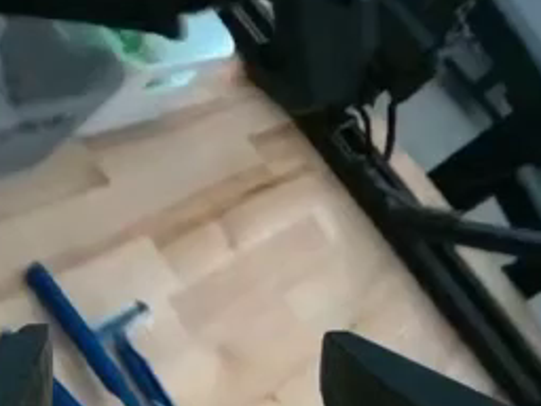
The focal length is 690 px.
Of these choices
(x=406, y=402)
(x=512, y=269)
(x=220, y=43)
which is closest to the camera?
(x=406, y=402)

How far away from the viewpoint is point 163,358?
0.407 m

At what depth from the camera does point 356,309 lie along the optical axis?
1.920 feet

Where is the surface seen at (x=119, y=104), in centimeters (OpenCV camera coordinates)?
(-10.1, -6.6, 44.9)

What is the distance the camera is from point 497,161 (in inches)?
37.28

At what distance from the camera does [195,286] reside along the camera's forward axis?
1.520 feet

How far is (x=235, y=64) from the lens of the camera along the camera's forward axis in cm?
68.2

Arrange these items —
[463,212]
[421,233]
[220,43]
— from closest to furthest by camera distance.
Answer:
1. [220,43]
2. [421,233]
3. [463,212]

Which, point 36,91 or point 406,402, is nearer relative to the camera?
point 406,402

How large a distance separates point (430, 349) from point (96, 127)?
355mm

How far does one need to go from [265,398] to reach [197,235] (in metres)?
0.124

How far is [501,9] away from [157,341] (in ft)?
2.334

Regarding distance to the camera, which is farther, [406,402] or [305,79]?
[305,79]

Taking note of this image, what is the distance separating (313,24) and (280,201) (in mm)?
433

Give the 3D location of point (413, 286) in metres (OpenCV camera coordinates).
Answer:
(0.128, 0.079, 0.675)

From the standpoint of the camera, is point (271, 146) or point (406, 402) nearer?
point (406, 402)

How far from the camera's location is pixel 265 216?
0.570m

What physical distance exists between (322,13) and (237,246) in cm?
36.6

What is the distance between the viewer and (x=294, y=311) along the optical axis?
525 mm

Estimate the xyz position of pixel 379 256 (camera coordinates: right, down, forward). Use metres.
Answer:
(0.096, 0.050, 0.662)

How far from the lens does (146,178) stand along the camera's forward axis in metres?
0.492

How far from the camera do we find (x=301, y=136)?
0.690m

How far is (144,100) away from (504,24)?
2.026 ft
